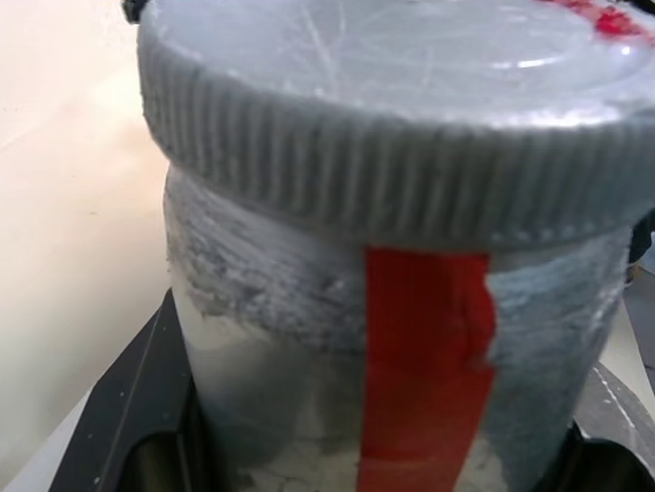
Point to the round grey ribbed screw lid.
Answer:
(414, 93)

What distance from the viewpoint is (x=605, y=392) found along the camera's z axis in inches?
2.64

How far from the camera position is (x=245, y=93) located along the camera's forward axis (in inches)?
1.97

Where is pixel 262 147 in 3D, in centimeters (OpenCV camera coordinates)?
(-0.6, -1.0, 5.2)

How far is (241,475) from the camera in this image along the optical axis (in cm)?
6.3

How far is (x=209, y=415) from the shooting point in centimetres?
6.2

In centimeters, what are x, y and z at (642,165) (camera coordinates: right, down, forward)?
(3.0, -0.8, 5.2)

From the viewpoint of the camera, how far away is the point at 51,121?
385mm

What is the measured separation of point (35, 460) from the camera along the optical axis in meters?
0.061

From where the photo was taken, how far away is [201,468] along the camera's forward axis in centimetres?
6.4

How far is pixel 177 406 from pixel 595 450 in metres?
0.048

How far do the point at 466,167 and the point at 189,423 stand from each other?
0.135 feet

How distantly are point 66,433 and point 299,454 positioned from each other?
0.091 ft

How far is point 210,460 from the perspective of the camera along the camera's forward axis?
66mm

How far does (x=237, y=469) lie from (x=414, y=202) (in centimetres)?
3.8
